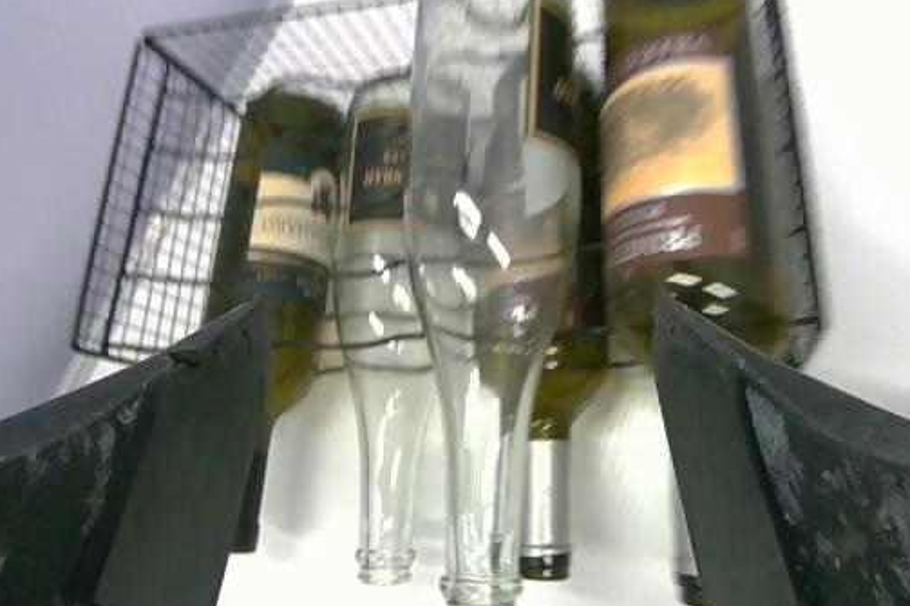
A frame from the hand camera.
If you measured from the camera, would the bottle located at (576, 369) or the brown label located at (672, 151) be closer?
The brown label.

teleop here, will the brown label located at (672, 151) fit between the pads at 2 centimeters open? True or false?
False.

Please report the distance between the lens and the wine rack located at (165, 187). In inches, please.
23.6 inches.

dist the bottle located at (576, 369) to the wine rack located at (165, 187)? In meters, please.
0.404 meters.

